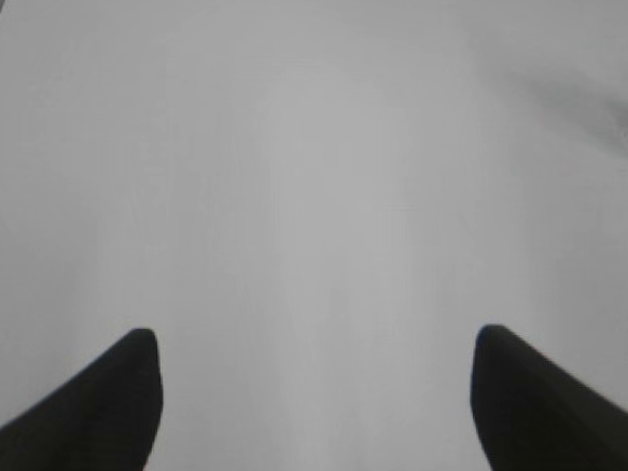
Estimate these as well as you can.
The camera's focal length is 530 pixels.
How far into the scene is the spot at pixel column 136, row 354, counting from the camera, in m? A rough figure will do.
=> About 0.10 m.
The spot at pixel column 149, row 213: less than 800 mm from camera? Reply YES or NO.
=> YES
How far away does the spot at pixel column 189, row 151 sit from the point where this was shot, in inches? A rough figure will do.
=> Roughly 18 in.
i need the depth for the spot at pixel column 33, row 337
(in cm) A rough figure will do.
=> 37 cm, roughly.
